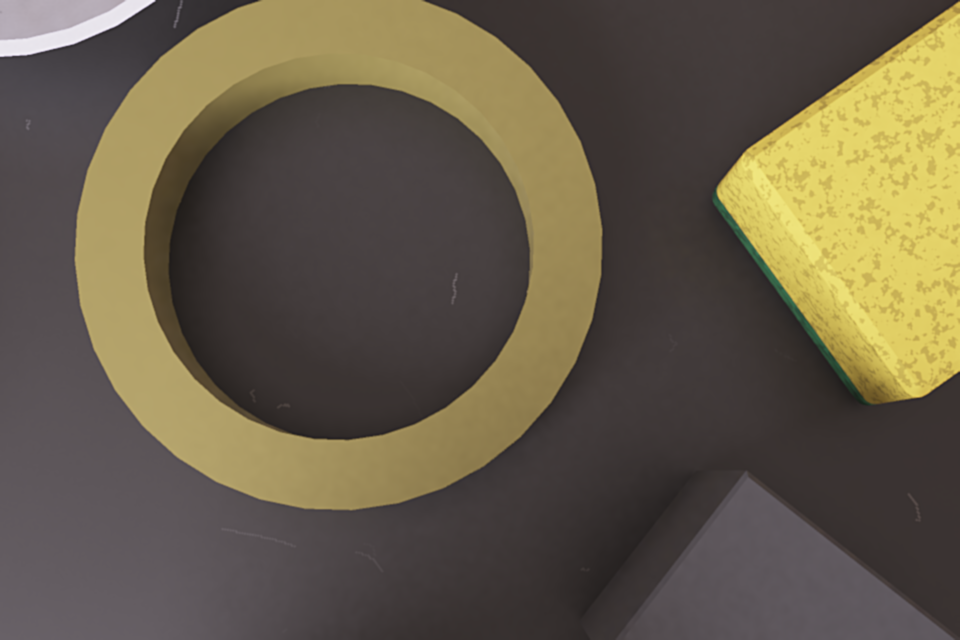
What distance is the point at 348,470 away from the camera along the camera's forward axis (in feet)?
0.977

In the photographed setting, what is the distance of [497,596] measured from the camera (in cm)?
31.9

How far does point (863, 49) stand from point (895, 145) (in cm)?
5.0

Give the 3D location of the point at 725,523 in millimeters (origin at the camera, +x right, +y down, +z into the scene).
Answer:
(41, 34, 257)

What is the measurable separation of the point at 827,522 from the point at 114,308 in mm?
150

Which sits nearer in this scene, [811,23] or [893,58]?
[893,58]

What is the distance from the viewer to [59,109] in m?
0.329

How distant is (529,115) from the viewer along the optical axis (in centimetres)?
30.5

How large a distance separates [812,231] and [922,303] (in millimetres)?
24

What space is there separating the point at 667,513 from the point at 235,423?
0.289 ft

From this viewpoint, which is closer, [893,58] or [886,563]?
[893,58]

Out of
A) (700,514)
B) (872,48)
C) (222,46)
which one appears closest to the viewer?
(700,514)

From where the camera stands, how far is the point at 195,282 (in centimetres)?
32.6

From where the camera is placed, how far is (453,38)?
1.004 ft

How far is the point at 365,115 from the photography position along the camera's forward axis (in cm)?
32.9

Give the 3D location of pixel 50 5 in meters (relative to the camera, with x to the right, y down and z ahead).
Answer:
(-0.089, -0.065, 0.321)

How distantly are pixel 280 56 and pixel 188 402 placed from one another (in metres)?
0.070

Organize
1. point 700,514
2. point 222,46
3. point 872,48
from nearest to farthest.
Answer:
point 700,514 → point 222,46 → point 872,48

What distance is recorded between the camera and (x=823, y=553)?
0.842 feet

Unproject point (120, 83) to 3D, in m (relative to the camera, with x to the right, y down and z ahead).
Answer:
(-0.076, -0.050, 0.330)

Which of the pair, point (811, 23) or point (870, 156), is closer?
point (870, 156)

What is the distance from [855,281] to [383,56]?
101 millimetres

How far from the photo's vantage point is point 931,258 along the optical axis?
0.934ft
